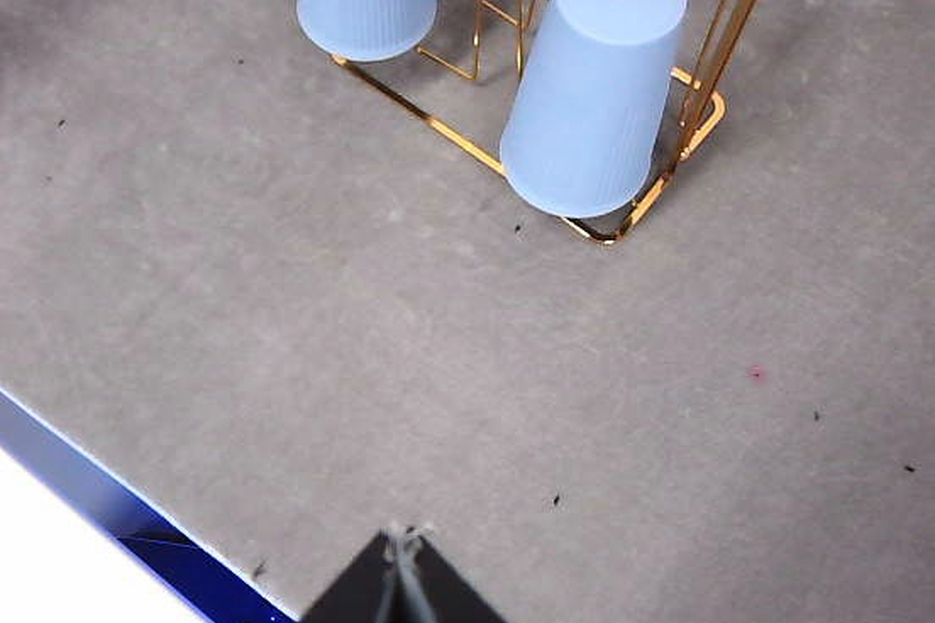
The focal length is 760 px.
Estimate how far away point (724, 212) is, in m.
0.455
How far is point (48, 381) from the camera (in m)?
0.437
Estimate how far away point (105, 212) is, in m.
0.470
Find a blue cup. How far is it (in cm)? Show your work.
Position in the image: (580, 137)
Opposite edges: (521, 83), (661, 116)
Size in the image = sqrt((661 - 521)**2 + (116 - 83)**2) = 144 px
True size ~ 6.9 cm
Distance = focal length * true size / size in the image = 760 * 6.9 / 144 = 36.4 cm
